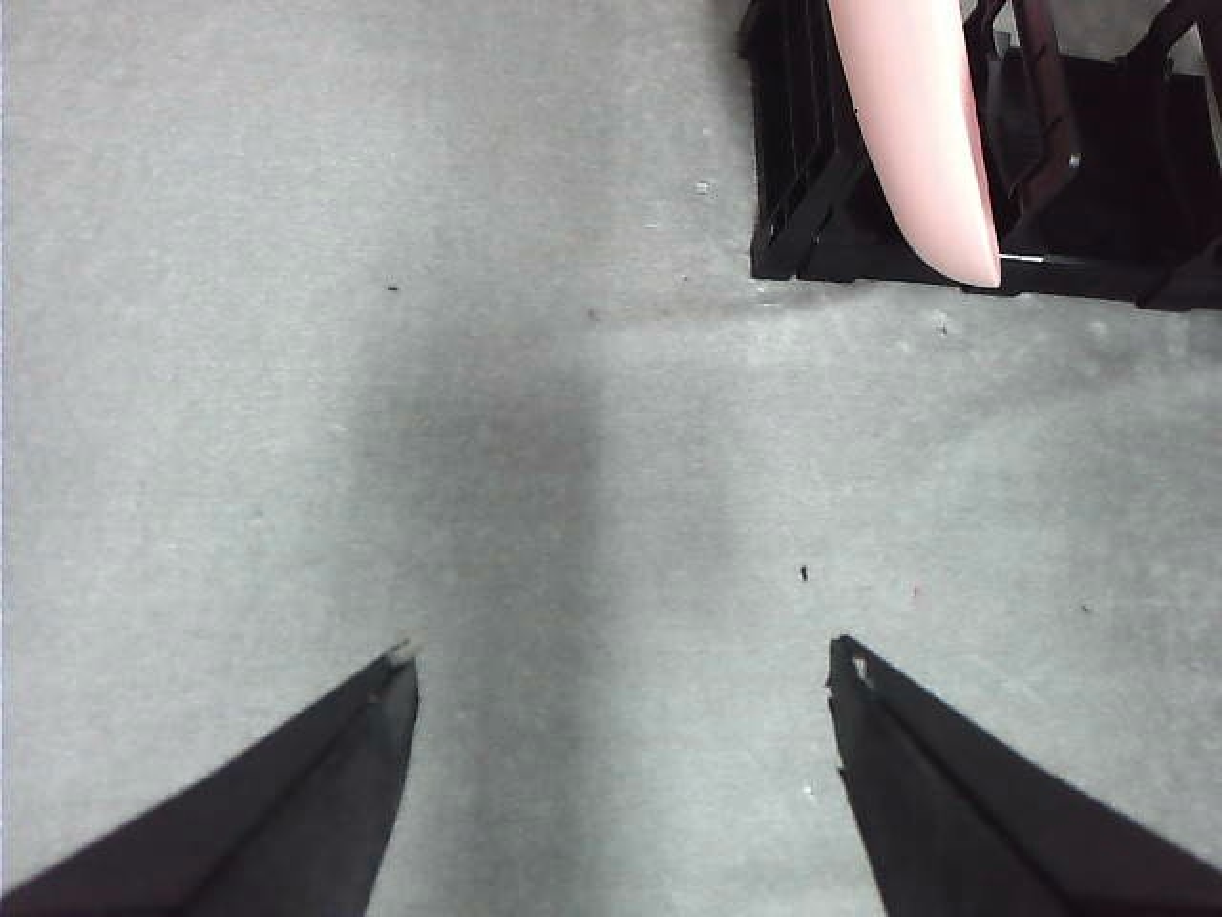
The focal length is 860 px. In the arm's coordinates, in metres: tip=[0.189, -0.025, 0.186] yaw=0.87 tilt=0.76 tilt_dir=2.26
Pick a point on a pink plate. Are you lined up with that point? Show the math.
Pink plate: at (917, 125)
Going straight down, the gripper lands at: (539, 748)
Error right in the picture ~ 0.080 m
Error up in the picture ~ 0.141 m
Picture right, in the arm's axes = (cos(yaw), sin(yaw)) = (cos(0.87), sin(0.87)) = (0.645, 0.764)
Picture up, in the arm's axes = (-sin(yaw), cos(yaw)) = (-0.764, 0.645)
Move = error right * picture right + error up * picture up = 0.080 * (0.645, 0.764) + 0.141 * (-0.764, 0.645) = (-0.056, 0.152) m
New position = tip + move = (0.189, -0.025) + (-0.056, 0.152) = (0.133, 0.127) m
Distance to move = sqrt((-0.056)**2 + 0.152**2) = 0.162 m
Lined up (within 0.02 m)? 0.162 >= 0.02, so no
